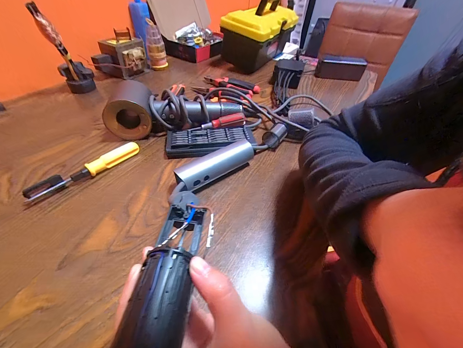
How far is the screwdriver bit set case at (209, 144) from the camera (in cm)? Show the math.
Edge pixels: (165, 144), (254, 139)
Physical size across the view: about 16.5 cm
Size in the image = sqrt((254 - 165)^2 + (144 - 139)^2) = 89 px
Focal length: about 210 px
Distance = focal length * physical size / size in the image = 210 * 16.5 / 89 = 38.9 cm
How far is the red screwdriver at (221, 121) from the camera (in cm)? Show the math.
Edge pixels: (201, 125), (245, 120)
Physical size across the view: about 8.6 cm
Size in the image = sqrt((245 - 201)^2 + (125 - 120)^2) = 44 px
Distance = focal length * physical size / size in the image = 210 * 8.6 / 44 = 41.0 cm
